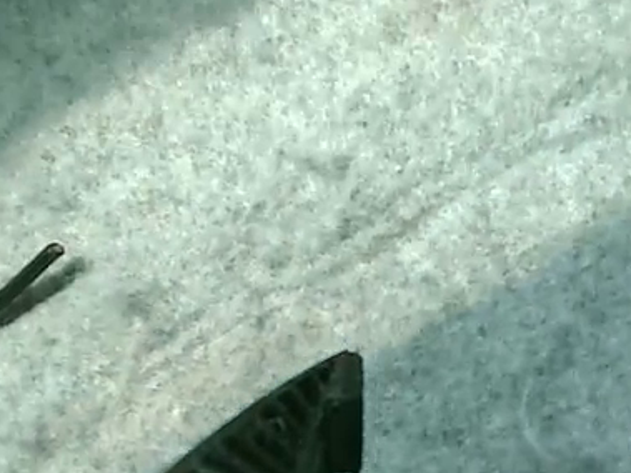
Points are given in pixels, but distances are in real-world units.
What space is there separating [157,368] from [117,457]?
0.023 metres

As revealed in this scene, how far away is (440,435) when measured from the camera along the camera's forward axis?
0.161 metres

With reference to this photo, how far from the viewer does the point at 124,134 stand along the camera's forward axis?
0.199 metres

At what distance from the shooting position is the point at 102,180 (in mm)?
199

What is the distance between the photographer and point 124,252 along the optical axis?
0.194 meters

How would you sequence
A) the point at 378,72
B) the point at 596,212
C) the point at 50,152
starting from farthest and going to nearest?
the point at 50,152 → the point at 378,72 → the point at 596,212

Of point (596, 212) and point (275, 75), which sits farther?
point (275, 75)

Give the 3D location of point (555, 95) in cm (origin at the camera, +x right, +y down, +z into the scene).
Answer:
(5.3, -3.1, 16.2)

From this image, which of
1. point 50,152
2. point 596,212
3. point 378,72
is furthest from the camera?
point 50,152

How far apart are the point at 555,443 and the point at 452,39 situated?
0.094m

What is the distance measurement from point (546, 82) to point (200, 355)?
0.336 feet

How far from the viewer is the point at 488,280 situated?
0.530ft

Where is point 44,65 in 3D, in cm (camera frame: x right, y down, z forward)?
(-7.0, -4.5, 21.1)

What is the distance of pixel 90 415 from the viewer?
191 mm

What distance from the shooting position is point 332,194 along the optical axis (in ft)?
0.582

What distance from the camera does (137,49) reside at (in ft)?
0.662

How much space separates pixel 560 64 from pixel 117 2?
0.381ft

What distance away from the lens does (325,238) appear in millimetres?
176

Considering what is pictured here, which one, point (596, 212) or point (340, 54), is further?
point (340, 54)

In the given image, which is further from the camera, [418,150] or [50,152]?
[50,152]

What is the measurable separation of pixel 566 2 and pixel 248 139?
81 millimetres

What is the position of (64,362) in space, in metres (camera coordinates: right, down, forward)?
(-0.061, 0.031, 0.196)

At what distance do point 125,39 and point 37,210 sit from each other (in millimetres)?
49
